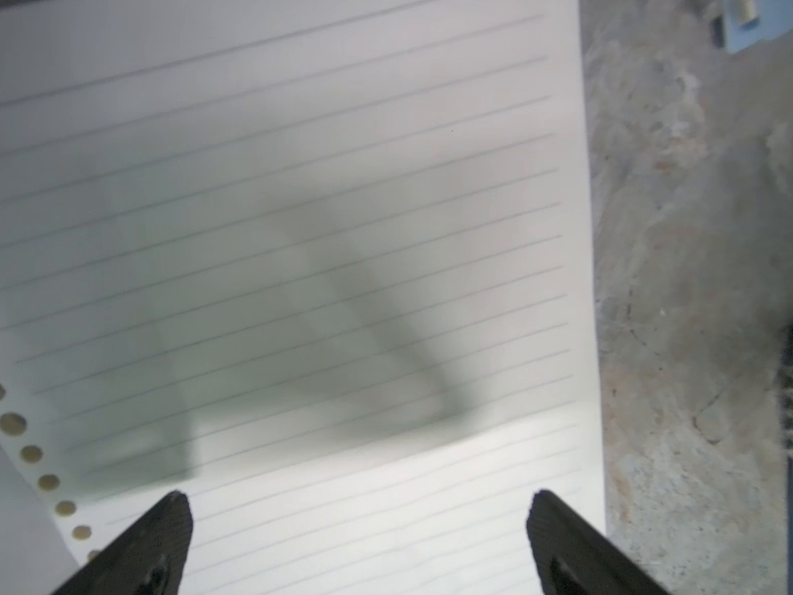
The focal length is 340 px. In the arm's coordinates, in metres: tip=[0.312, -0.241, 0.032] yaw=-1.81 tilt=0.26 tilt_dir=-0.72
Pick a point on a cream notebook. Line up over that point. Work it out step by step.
Cream notebook: pixel (237, 230)
Spot straight below the gripper: (350, 444)
Gap right in the picture ≈ -0.032 m
Gap up in the picture ≈ 0.068 m
Picture right, in the arm's axes = (cos(yaw), sin(yaw)) = (cos(-1.81), sin(-1.81)) = (-0.237, -0.972)
Picture up, in the arm's axes = (-sin(yaw), cos(yaw)) = (0.972, -0.237)
Move = gap right × picture right + gap up × picture up = -0.032 × (-0.237, -0.972) + 0.068 × (0.972, -0.237) = (0.074, 0.015) m
New position = tip + move = (0.312, -0.241) + (0.074, 0.015) = (0.386, -0.226) m
Distance to move = √(0.074² + 0.015²) = 0.076 m
Lined up before the move (within 0.02 m)? 0.076 ≥ 0.02, so no
